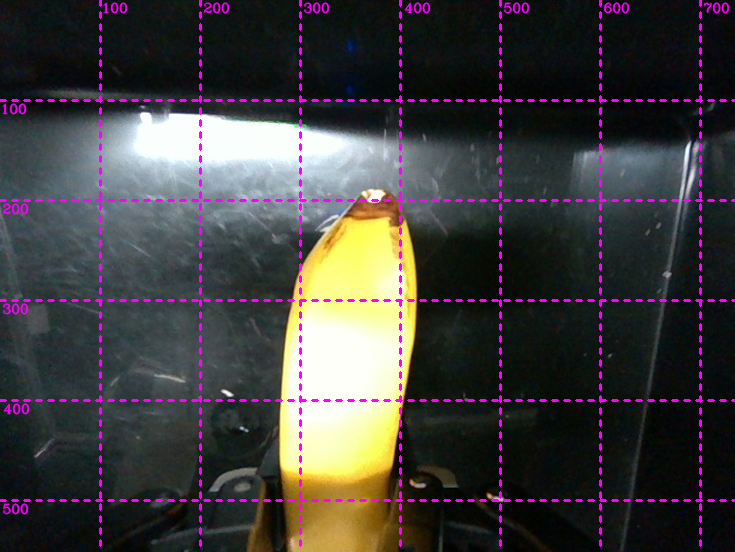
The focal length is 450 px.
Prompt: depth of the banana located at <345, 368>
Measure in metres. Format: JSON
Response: {"answer_m": 0.112}

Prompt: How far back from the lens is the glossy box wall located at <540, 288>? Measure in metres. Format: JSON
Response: {"answer_m": 0.153}

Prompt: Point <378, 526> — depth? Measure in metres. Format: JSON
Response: {"answer_m": 0.120}

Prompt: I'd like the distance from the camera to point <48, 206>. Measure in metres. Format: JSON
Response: {"answer_m": 0.142}

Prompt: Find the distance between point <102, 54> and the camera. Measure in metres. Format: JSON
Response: {"answer_m": 0.125}

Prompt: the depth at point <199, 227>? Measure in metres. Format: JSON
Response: {"answer_m": 0.145}

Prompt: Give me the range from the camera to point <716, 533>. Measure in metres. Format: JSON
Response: {"answer_m": 0.144}

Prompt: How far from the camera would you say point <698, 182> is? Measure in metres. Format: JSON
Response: {"answer_m": 0.144}

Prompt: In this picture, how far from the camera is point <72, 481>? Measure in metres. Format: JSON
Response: {"answer_m": 0.164}

